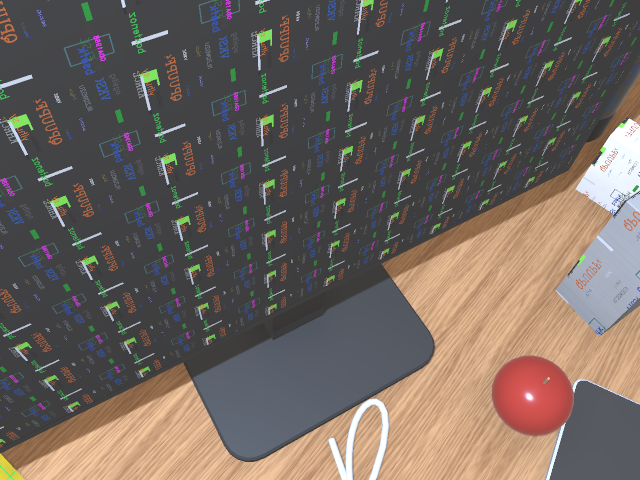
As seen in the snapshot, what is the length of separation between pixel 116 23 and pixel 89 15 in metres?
0.011

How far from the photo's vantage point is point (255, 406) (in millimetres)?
577

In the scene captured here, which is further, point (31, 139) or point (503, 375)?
point (503, 375)

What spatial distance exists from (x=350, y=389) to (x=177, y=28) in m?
0.405

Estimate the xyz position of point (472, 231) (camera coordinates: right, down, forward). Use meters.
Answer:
(0.166, -0.009, 0.701)

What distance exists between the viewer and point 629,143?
2.149 feet

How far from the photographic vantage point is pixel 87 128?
10.99 inches

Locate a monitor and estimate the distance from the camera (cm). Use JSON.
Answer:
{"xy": [263, 187], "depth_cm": 38.5}

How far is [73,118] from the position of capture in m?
0.271

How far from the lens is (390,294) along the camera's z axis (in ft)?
2.112

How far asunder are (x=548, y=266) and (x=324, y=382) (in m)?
0.274

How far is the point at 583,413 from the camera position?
1.937 ft

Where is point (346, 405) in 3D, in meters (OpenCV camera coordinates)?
(0.024, 0.149, 0.582)

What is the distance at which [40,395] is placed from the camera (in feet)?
1.440

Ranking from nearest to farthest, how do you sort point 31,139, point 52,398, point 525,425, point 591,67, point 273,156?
point 31,139
point 273,156
point 52,398
point 591,67
point 525,425

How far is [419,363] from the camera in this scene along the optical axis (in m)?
0.606

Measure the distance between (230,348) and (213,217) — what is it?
0.827ft

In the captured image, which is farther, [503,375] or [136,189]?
[503,375]
